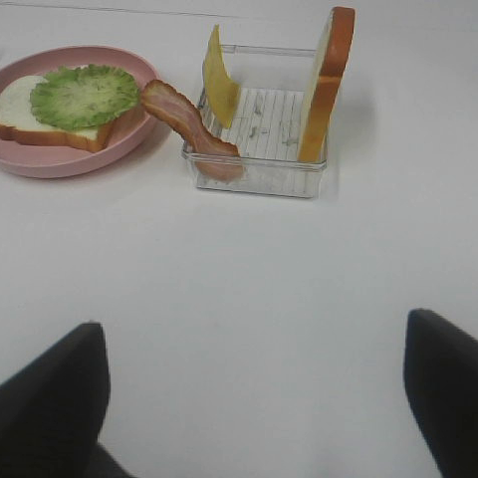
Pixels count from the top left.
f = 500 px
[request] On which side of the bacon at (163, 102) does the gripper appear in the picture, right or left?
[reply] Right
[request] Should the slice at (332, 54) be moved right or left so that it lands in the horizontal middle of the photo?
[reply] Left
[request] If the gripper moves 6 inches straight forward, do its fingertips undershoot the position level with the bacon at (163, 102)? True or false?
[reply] True
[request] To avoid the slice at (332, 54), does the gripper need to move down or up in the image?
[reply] Down
